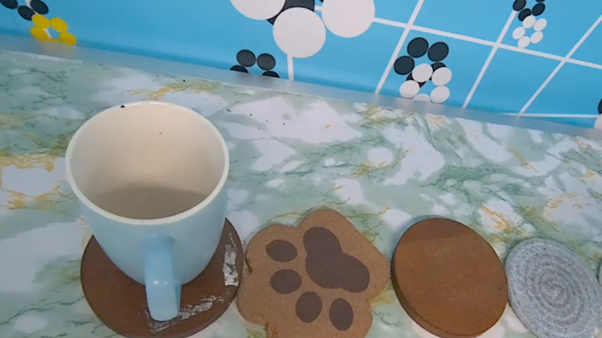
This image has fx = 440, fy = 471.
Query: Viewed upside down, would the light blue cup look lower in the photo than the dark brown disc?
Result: yes
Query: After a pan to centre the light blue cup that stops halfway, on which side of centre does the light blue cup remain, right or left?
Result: left
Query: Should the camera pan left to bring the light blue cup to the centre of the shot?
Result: yes
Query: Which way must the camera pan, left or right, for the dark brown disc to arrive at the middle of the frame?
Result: left
